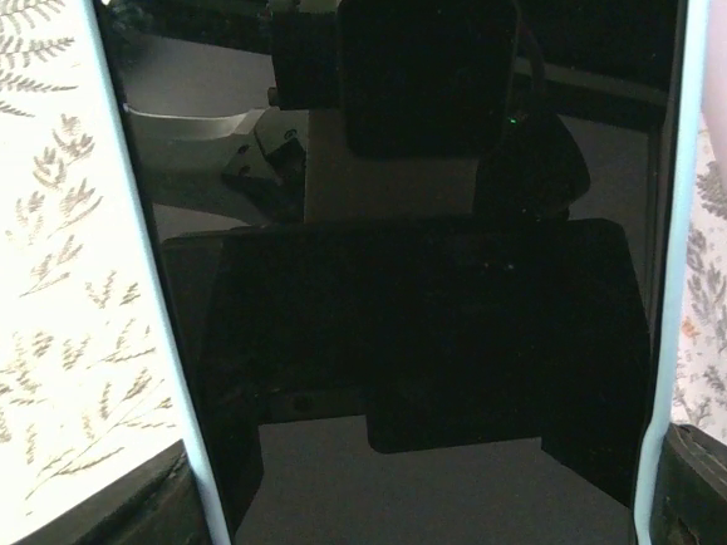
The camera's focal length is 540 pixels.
Quick one: the spot at pixel column 468, row 535 nearer the lens than the spot at pixel column 142, row 425? (Y/N) Y
Camera distance of the spot at pixel column 158, row 241? Answer in a sentence. The depth is 7.3 cm.
Could you estimate how far the spot at pixel column 613, row 210 is from the camera? Answer in a sentence. It's about 6.9 cm away.
From this vantage point, how far off is the spot at pixel column 515, row 270? Answer in a sentence. The spot at pixel column 515, row 270 sits about 7.3 cm away.
Give the depth of the spot at pixel column 563, row 452 relative to the camera. Tell me briefly. Around 8.1 cm.
For this image, determine the depth of the spot at pixel column 358, row 256. Answer in a sentence. The depth is 7.4 cm.
